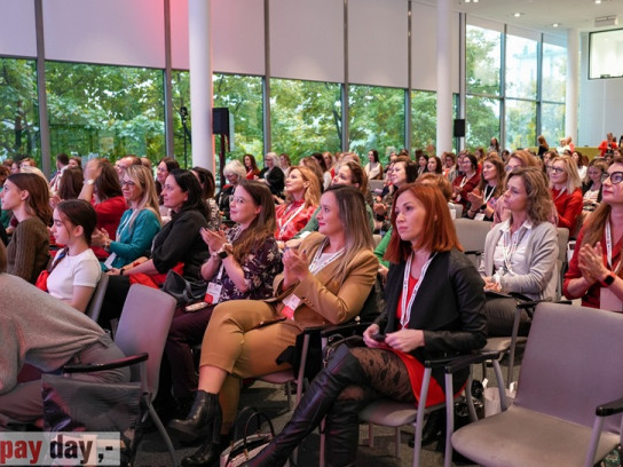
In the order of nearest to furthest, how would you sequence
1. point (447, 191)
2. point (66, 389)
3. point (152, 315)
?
point (66, 389) < point (152, 315) < point (447, 191)

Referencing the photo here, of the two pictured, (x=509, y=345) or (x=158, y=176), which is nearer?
(x=509, y=345)

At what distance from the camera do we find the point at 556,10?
18.3 metres

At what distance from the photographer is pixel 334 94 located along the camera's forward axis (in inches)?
585

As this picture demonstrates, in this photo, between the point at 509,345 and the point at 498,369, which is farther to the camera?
the point at 509,345

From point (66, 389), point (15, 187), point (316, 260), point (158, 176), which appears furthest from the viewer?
point (158, 176)

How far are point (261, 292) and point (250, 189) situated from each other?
1.86 feet

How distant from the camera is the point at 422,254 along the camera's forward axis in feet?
8.93

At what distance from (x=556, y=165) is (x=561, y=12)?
14.7 metres

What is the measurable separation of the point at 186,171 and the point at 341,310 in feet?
5.66

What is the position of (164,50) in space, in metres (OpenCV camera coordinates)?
(-2.54, -3.15, 11.68)

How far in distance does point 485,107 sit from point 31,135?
1281 centimetres

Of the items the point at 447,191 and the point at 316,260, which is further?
the point at 447,191

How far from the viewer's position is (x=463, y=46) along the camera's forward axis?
18.3 metres

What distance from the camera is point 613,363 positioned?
7.59 feet

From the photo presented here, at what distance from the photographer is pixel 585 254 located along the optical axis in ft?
10.1

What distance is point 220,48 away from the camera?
12.4 metres

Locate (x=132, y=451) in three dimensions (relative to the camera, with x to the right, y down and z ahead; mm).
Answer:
(-629, 766, 2332)

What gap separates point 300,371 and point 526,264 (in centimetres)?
154

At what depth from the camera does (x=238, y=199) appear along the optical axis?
3610 millimetres

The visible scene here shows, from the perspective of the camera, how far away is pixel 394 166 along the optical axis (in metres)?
5.70

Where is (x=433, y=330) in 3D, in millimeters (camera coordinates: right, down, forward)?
(469, 372, 2566)

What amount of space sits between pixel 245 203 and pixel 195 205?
0.74 meters
